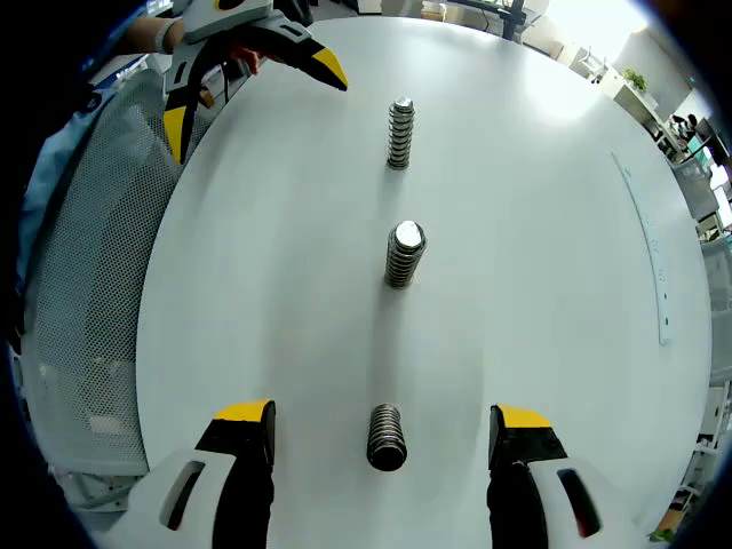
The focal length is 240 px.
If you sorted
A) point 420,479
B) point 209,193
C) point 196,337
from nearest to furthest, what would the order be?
1. point 420,479
2. point 196,337
3. point 209,193

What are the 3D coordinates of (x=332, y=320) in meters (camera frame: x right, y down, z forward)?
(-0.027, 0.018, 0.144)

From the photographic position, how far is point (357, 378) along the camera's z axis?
0.448 feet

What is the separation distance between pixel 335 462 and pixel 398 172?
207 millimetres

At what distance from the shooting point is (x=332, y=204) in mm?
161

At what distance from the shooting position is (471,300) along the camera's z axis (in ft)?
0.479

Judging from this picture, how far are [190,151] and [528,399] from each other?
1.403 ft

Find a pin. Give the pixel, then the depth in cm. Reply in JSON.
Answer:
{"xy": [406, 238], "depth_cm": 9.2}

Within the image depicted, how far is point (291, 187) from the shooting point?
0.165 m

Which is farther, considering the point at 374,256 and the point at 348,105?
the point at 348,105

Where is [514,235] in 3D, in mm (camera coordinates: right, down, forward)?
(102, -42, 156)

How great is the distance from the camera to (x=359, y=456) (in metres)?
0.125

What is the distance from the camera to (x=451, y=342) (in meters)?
0.141

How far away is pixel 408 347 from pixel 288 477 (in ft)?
0.405

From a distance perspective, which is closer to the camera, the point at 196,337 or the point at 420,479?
the point at 420,479

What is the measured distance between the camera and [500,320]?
143 mm

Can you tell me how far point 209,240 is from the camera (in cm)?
15.7

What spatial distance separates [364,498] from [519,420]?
0.111m
